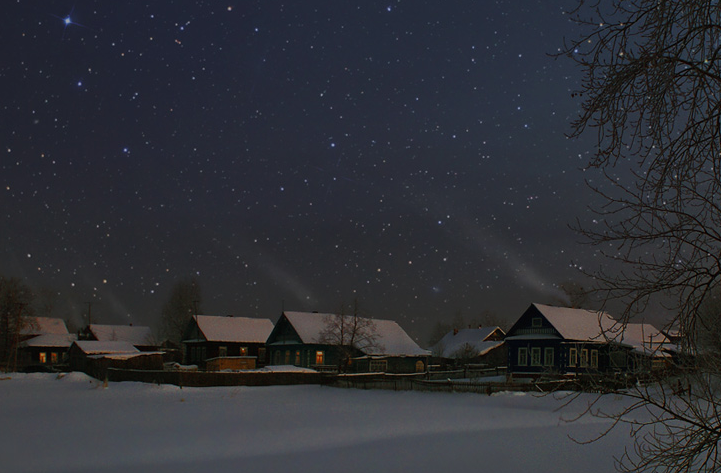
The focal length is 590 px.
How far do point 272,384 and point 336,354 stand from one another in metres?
14.7

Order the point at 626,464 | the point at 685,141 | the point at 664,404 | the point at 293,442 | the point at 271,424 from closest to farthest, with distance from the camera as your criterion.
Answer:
the point at 664,404, the point at 685,141, the point at 626,464, the point at 293,442, the point at 271,424

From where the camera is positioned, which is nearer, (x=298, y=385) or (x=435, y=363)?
(x=298, y=385)

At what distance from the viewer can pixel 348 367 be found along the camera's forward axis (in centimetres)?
4797

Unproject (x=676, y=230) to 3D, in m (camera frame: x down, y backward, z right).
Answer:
(-0.04, -4.16, 2.39)

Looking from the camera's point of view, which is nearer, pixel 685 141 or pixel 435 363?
pixel 685 141

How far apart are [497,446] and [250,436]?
7.29 metres

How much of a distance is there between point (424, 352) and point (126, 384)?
25.3 meters

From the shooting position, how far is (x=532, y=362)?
37899 mm

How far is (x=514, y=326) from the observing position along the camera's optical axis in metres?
39.1

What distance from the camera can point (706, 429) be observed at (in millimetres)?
4012

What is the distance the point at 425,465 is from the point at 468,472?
1.16 m

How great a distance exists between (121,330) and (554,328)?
2305 inches

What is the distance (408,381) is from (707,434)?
97.9 ft

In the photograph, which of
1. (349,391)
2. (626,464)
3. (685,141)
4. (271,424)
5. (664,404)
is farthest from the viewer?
(349,391)

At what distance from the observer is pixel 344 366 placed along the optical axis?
4761 cm

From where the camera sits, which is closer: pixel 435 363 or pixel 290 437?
pixel 290 437

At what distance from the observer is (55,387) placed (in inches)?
1412

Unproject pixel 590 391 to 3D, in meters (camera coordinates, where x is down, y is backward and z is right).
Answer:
(1.35, -4.84, 2.00)

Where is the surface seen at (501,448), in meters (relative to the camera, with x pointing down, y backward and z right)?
(5.39, -14.34, 3.59)

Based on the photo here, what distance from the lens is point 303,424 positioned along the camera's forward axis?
1993 centimetres

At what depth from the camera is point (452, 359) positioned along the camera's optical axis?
60.1 m

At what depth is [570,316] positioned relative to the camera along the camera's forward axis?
38793 millimetres
